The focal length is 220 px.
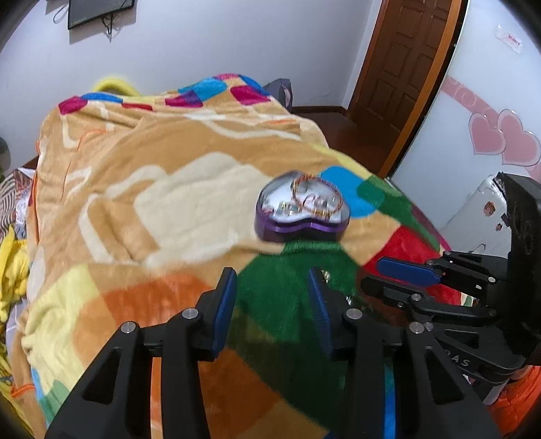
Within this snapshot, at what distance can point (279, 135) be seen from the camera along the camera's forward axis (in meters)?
0.39

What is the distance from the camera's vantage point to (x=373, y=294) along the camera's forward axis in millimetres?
146

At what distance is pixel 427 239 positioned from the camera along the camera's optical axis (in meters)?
0.25

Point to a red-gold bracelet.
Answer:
[315, 199]

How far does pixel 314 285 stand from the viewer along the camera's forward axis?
0.332 ft

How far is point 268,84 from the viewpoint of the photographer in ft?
4.29

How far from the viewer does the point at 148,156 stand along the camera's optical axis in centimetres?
26.3

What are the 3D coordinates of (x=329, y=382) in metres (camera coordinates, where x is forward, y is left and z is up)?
(0.128, -0.046, -0.128)

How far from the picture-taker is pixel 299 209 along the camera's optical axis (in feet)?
0.77

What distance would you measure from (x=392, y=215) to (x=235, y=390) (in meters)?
0.28

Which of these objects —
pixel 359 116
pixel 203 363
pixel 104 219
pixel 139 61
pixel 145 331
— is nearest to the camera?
pixel 145 331

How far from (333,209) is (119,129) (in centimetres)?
50.6

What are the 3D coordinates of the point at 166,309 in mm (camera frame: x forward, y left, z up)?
(154, 88, -76)

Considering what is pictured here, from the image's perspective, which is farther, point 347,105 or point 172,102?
point 347,105

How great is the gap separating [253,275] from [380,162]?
1.65 metres

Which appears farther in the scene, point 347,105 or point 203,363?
point 347,105

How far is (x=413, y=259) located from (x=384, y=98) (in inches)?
74.46

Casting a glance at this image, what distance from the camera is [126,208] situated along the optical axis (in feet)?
0.71
